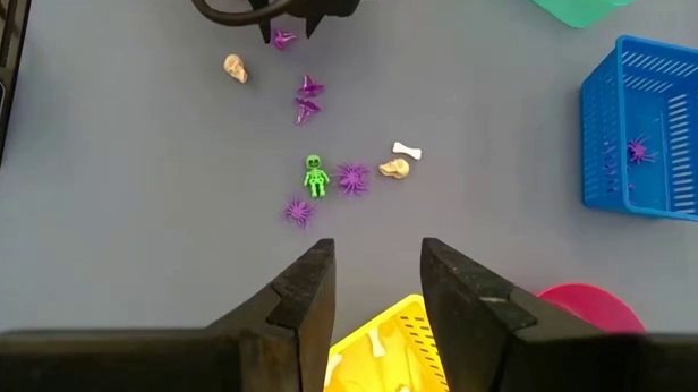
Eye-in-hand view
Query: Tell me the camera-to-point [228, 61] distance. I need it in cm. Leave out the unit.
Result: 30.6
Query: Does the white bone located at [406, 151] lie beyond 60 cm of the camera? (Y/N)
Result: N
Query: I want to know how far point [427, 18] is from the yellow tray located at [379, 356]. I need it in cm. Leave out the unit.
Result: 30.7
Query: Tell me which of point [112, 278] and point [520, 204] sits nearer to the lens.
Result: point [112, 278]
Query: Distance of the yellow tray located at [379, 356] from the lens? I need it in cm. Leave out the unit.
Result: 28.8
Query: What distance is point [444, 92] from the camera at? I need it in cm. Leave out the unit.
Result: 34.1
